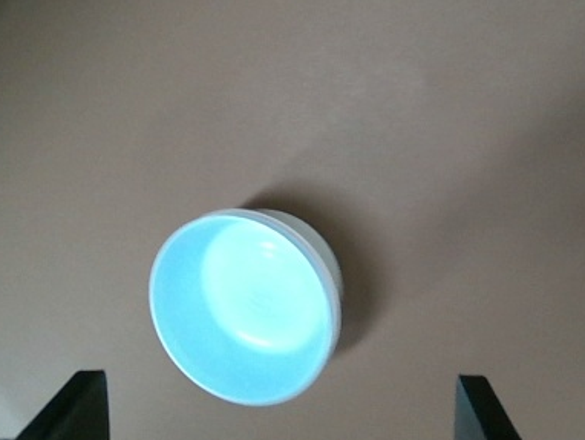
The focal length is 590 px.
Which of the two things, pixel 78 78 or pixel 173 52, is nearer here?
pixel 173 52

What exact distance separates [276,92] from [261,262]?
11.0 cm

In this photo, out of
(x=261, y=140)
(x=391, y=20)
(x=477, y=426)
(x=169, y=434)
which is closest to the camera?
(x=477, y=426)

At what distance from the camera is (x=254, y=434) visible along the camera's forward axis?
1.472 feet

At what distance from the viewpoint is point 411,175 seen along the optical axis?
14.17 inches

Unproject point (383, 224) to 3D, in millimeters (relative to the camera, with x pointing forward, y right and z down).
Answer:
(374, 58, 3)

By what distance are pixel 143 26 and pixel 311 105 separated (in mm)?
132

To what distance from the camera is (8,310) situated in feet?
1.679

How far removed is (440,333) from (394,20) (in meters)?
0.196

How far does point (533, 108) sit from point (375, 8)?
109 mm

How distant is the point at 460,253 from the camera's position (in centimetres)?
36.1

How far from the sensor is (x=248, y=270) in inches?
15.42

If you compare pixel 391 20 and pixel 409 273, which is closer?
pixel 391 20

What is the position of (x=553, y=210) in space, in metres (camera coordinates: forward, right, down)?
(0.336, 0.151, -0.005)

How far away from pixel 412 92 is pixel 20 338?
1.257 ft

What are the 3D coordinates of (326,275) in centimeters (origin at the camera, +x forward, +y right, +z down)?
(34.1, 2.0, 3.1)

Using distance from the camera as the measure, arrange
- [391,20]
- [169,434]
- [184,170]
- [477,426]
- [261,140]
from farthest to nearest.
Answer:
[169,434] > [184,170] > [261,140] > [391,20] > [477,426]

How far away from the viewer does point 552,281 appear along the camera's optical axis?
0.346 m

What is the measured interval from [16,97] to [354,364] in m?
0.320

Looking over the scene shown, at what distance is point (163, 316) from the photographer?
380 millimetres

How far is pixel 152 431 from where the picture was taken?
0.484 metres

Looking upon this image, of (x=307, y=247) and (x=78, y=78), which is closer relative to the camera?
(x=307, y=247)

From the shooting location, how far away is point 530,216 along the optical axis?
13.42 inches
